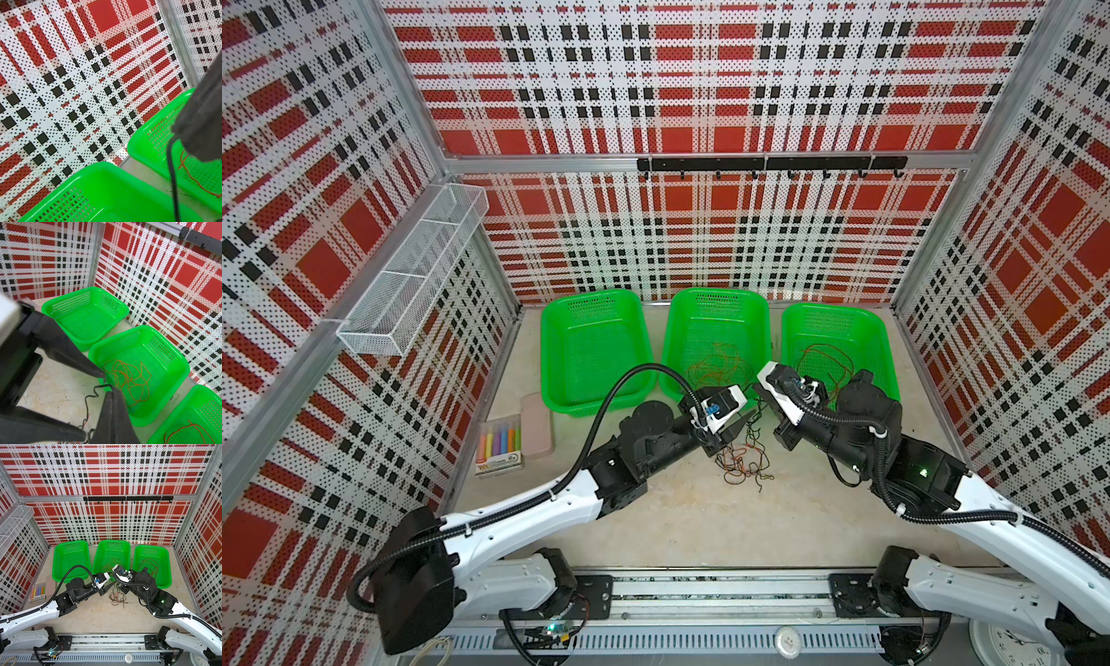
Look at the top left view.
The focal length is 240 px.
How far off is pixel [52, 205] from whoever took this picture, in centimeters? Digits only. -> 56.6
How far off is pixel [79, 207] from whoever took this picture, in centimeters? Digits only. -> 58.3
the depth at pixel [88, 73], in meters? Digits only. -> 0.687
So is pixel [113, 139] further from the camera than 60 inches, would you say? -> nope
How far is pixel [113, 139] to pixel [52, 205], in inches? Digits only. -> 9.5
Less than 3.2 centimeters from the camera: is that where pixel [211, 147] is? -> nope
